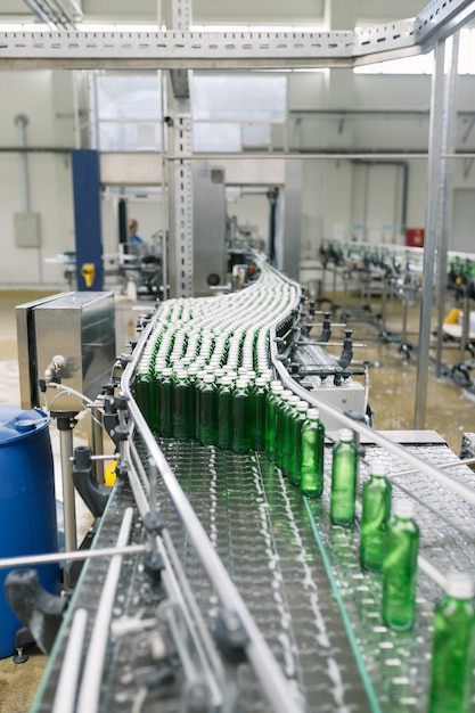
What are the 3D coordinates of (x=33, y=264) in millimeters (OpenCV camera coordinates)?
(-4203, -1890, 13383)

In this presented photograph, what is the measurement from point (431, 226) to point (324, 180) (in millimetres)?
10220

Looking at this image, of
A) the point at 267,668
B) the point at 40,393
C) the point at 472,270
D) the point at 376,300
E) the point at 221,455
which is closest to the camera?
the point at 267,668

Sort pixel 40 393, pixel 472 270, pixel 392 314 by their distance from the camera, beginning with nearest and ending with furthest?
pixel 40 393 < pixel 472 270 < pixel 392 314

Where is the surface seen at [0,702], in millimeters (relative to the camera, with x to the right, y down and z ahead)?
(-760, 1109, 2082)

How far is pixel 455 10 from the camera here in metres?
2.19

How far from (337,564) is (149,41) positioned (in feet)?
6.92

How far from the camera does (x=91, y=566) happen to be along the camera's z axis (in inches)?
46.1

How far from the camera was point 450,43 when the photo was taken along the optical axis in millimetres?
5809

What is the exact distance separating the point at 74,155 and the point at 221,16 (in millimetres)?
8819

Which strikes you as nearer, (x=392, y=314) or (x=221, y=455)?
(x=221, y=455)

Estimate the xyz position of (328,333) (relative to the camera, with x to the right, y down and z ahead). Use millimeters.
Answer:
(487, -125, 3469)

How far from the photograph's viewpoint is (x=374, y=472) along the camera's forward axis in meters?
1.19

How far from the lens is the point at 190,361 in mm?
2014

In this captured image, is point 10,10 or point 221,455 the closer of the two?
point 221,455

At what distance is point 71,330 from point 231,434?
3.46 ft

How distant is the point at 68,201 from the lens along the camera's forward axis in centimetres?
1296

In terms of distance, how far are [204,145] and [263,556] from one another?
18.9 feet

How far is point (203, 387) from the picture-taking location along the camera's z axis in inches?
69.6

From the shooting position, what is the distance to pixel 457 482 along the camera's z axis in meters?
1.06

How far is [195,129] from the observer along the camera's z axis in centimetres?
644

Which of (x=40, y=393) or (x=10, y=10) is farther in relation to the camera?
(x=10, y=10)

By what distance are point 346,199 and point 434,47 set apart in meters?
10.6
